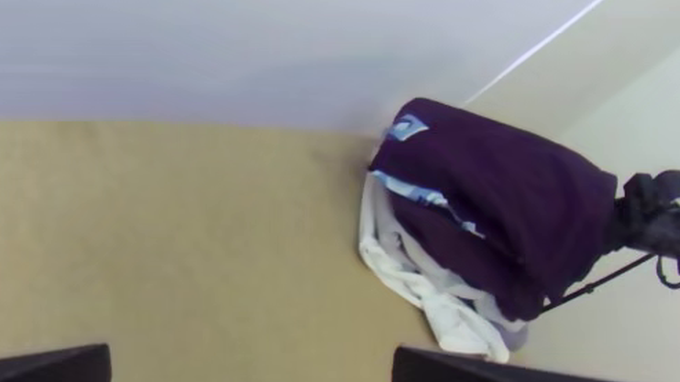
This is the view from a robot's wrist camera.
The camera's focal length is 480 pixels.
depth from camera for point [588, 341]
(Unit: m) A rough figure will do.
1.70 metres.
Which is more close to camera, point [486, 166] or point [71, 37]?
Point [71, 37].
Say which is nearer to the lens: point [228, 160] or point [395, 71].
Point [228, 160].
Can you tell how far point [500, 75] is from the camera (m)? A rough figure will do.
1.06 metres.
Point [28, 290] is how far from the camera (m)? A rough figure will do.
0.27 metres.
